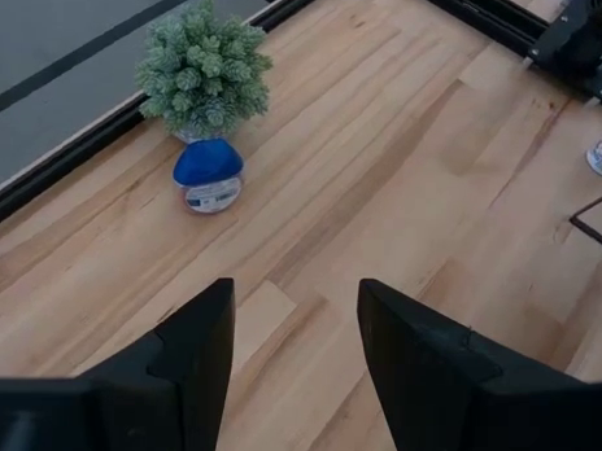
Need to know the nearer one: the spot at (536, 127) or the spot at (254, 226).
the spot at (254, 226)

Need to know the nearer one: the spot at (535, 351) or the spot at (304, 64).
the spot at (535, 351)

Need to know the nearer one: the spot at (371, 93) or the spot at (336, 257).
the spot at (336, 257)

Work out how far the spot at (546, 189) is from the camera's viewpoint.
56.6 cm

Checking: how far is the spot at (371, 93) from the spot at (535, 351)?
37.3 cm

